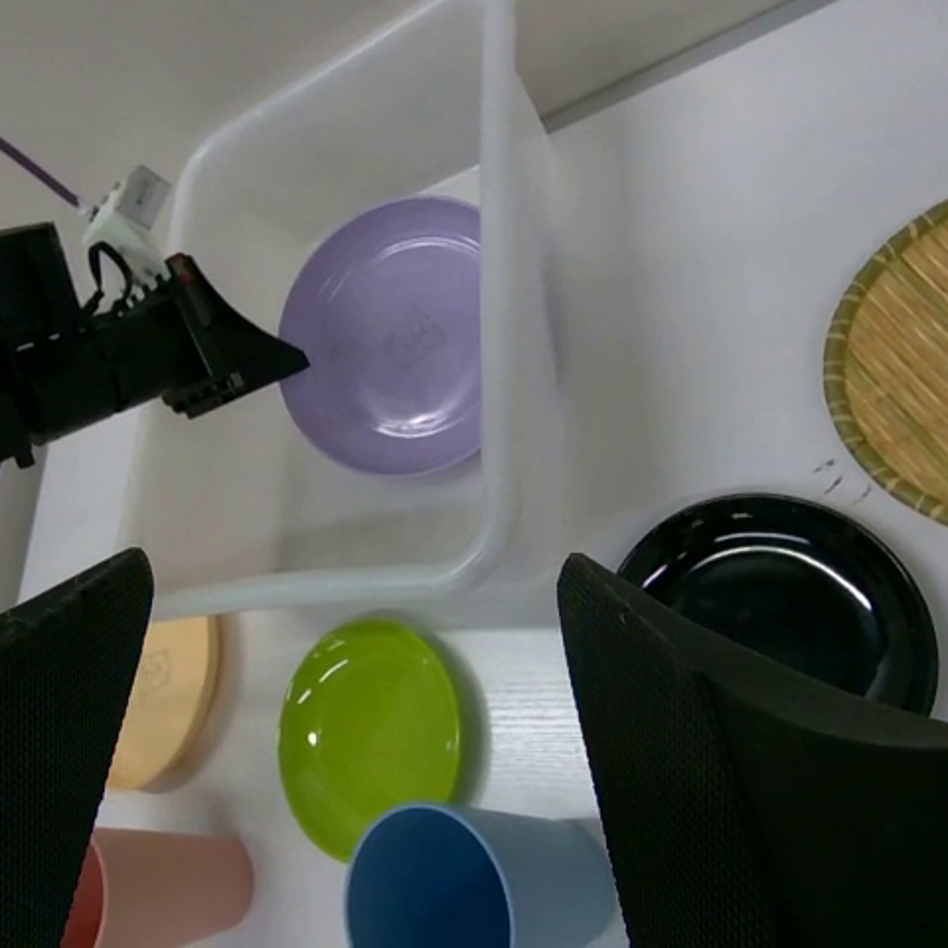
Does a tool sliding straight from the blue cup near column 465, row 877 to the woven disc near column 911, row 340 move toward the image's right edge? Answer: yes
Say the black plate near column 781, row 573 is blown rightward. Does it drift toward the middle or the edge of the image? Answer: the edge
Which edge of the image, left or right, is the blue cup near column 465, row 877 closer to than the gripper is? Answer: right
Would the woven disc near column 911, row 340 survive a crop that discards the left half of the image? Answer: yes
Tapping the black plate near column 781, row 573 on its left edge sends it which way, toward the centre or away from the centre of the image? Answer: away from the centre
